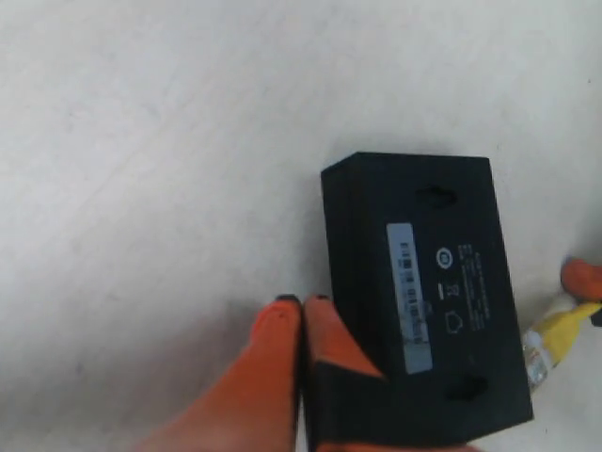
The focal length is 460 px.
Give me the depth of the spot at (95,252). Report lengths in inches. 4.3 inches, roughly.
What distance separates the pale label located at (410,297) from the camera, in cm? Roughly 11.9 centimetres from the viewpoint.
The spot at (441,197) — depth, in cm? It's roughly 13.3 centimetres from the lens.
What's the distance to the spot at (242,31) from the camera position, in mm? The camera is 141 millimetres from the spot at (242,31).
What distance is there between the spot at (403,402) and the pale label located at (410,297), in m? Around 0.047 metres, point to point.
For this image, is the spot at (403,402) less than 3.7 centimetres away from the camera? no
